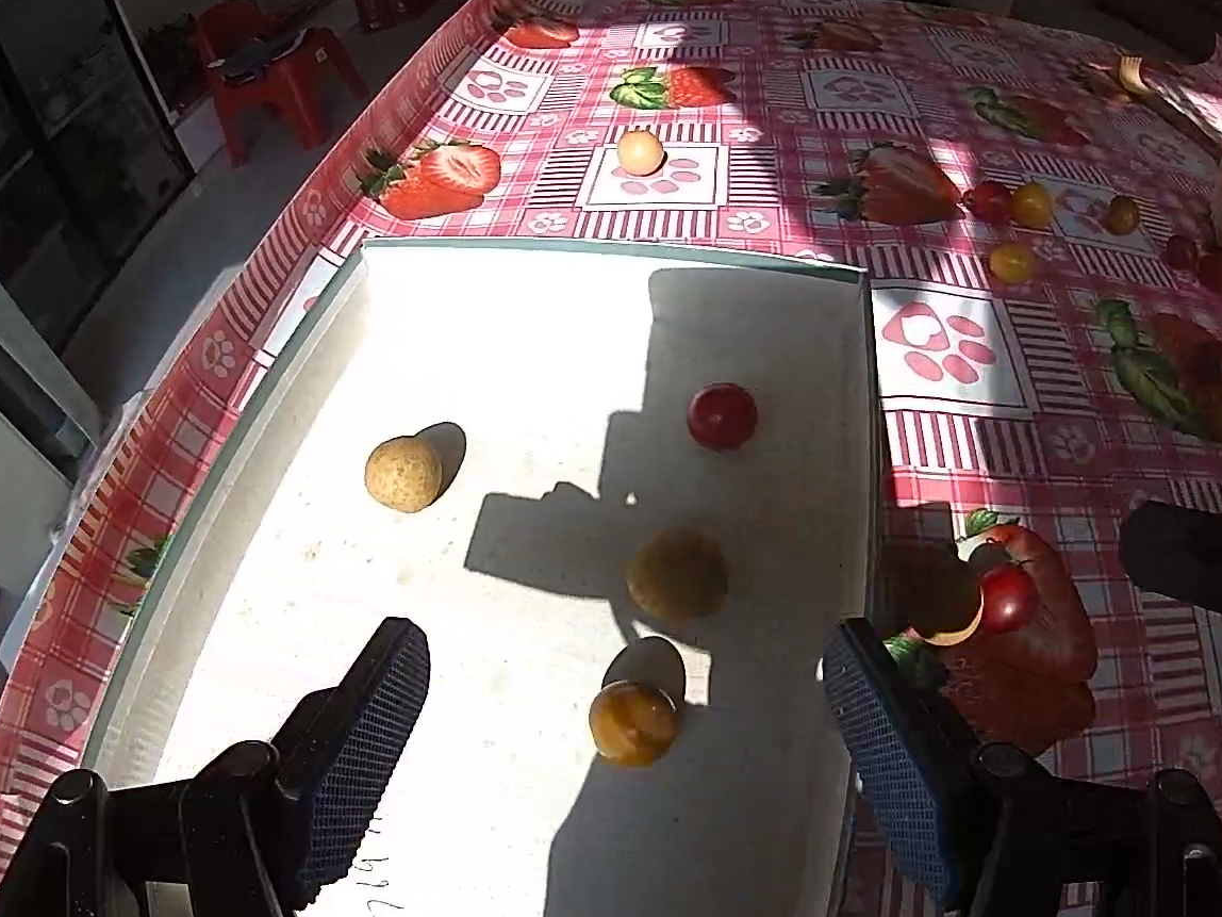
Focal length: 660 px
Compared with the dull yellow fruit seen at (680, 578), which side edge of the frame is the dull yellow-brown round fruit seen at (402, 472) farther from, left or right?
right

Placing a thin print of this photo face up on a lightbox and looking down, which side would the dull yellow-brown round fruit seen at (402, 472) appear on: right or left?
left

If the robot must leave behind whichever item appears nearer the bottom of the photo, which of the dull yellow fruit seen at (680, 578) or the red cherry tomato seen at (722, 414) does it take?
the red cherry tomato

